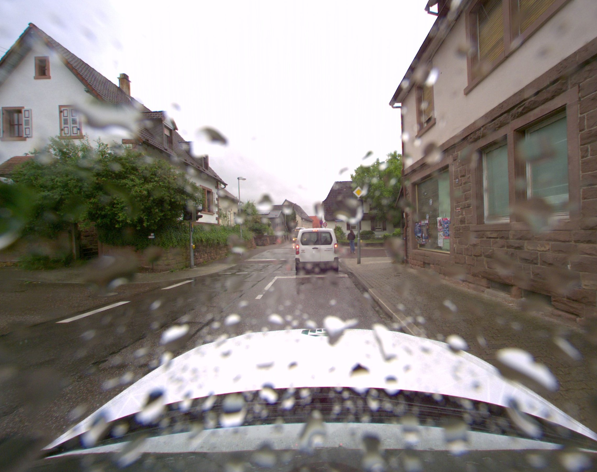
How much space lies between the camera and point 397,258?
11.2 meters

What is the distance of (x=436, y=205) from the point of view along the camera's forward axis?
25.0 feet

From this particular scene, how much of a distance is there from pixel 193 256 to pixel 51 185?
18.7 ft

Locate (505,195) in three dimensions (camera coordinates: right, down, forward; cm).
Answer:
(399, -77, 455)

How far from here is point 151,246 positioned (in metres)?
11.6

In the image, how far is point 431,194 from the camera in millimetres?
7835

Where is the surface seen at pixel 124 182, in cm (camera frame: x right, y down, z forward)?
(-656, -201, 1022)

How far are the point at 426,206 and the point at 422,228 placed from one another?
78cm

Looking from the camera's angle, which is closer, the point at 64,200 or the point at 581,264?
the point at 581,264

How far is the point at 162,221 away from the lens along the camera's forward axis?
461 inches

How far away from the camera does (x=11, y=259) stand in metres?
12.1

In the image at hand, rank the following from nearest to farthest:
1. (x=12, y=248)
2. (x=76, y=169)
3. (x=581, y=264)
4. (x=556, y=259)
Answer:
(x=581, y=264)
(x=556, y=259)
(x=76, y=169)
(x=12, y=248)

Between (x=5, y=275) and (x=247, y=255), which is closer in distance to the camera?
(x=5, y=275)

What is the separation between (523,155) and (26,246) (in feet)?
57.8

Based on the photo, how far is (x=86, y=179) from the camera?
10.00m

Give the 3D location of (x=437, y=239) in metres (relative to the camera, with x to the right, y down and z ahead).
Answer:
(4.33, 0.11, 7.52)

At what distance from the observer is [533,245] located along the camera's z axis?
387 centimetres

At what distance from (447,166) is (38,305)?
16.6m

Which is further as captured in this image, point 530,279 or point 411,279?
point 411,279

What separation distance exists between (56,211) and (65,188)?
3.17 feet

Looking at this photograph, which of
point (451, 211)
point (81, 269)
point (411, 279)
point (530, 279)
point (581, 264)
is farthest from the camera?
point (81, 269)

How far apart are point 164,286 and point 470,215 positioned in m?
11.9

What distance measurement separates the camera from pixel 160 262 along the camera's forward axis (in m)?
11.9
